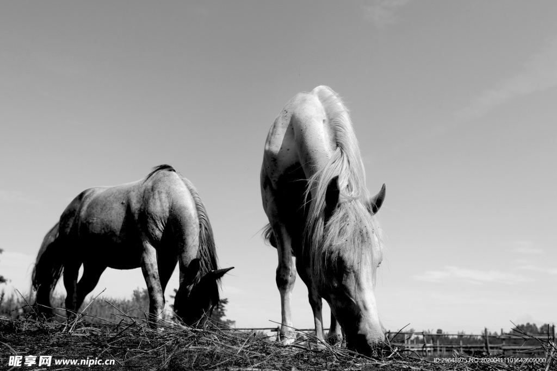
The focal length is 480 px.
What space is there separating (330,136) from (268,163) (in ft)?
2.97

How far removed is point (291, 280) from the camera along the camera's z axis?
16.0 feet

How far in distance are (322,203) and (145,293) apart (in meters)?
22.2

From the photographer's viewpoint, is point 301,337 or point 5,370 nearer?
point 5,370

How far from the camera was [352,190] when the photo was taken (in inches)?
161

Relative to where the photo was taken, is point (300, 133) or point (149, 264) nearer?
point (300, 133)

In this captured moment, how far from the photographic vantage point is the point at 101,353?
337cm

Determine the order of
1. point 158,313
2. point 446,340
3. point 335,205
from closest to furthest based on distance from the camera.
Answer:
point 335,205
point 158,313
point 446,340

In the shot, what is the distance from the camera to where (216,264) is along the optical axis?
686cm

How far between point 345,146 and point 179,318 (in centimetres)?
303

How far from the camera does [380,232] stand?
3801mm

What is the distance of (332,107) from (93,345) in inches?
131

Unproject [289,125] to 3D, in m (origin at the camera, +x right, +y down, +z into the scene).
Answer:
(0.13, -0.70, 5.52)

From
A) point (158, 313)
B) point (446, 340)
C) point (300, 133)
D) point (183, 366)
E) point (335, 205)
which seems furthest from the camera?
point (446, 340)

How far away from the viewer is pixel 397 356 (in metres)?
3.21

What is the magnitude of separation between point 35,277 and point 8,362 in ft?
22.4

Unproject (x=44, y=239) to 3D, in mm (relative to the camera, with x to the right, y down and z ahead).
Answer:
(-4862, 1121, 9930)

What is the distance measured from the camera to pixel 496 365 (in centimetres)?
321

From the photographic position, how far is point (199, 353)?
306 cm

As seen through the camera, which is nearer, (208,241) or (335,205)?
(335,205)

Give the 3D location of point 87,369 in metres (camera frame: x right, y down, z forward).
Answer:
(-1.23, 1.19, 3.07)

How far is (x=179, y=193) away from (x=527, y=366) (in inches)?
216

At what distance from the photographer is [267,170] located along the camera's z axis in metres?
5.45
